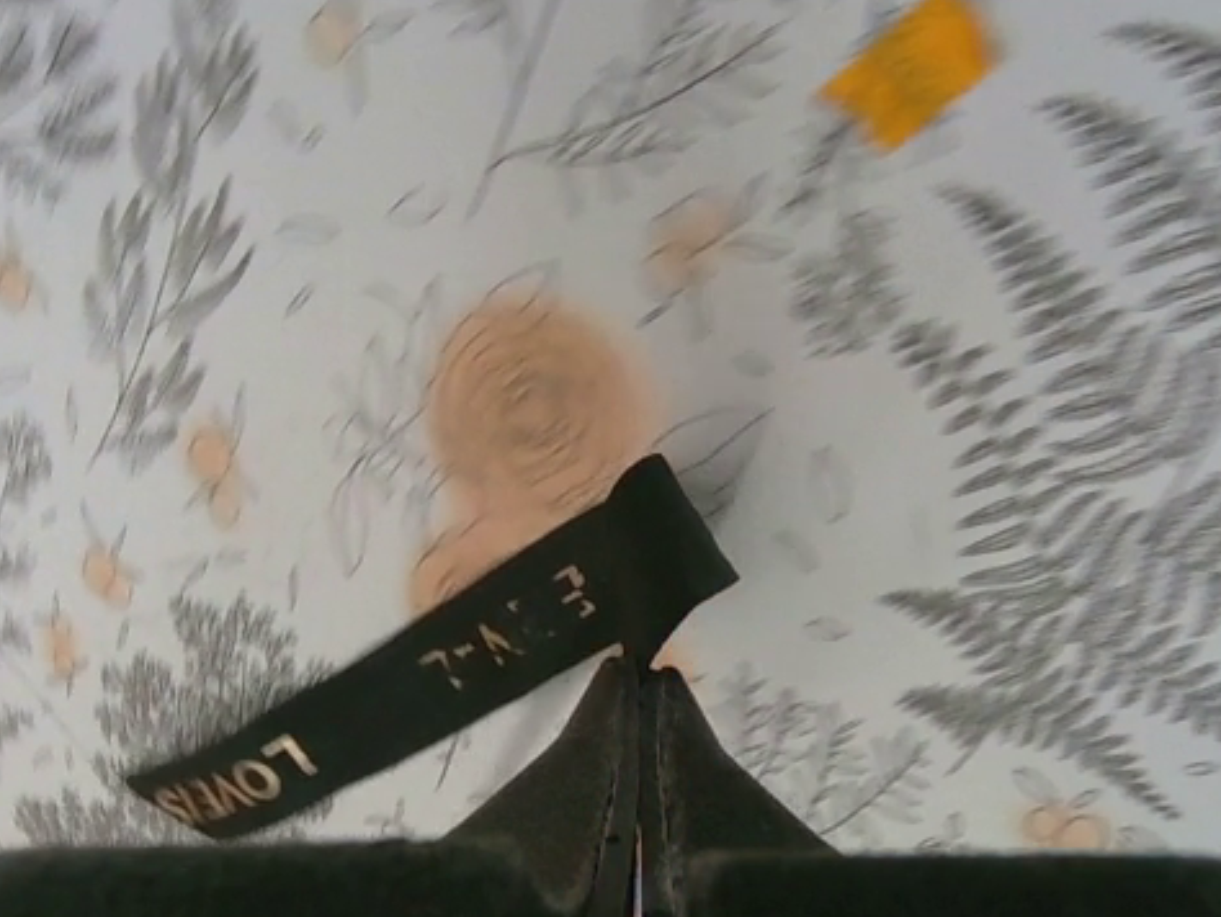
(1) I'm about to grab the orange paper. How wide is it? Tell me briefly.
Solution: 1.4 cm
